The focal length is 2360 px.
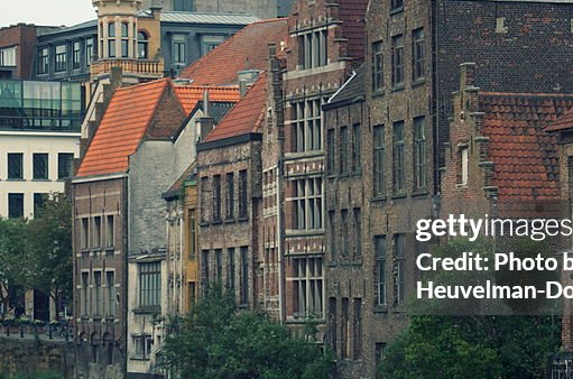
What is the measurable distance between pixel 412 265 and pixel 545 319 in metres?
9.13

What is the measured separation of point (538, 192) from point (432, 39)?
7727mm

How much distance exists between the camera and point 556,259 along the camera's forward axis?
7157 centimetres

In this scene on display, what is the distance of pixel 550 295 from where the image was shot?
71602 mm

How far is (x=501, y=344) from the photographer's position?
235 ft

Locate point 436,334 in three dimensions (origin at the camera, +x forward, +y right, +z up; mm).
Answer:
(71194, 4527, -4373)

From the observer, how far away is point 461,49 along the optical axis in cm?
7916

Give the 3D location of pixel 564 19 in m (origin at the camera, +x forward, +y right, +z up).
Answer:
(79.69, 9.41, 5.75)

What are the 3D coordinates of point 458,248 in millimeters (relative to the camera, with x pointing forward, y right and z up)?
(72442, 5264, -1805)

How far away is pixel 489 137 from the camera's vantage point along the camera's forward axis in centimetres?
7461

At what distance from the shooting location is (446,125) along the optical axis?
79.4 meters

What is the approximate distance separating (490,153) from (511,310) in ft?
18.0

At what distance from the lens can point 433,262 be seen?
73.6 metres

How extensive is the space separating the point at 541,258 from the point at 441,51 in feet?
33.3

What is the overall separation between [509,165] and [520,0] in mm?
7496

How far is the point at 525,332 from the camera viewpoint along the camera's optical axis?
71.4m

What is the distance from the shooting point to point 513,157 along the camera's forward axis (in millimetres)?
74434

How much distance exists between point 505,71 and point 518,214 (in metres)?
7.32
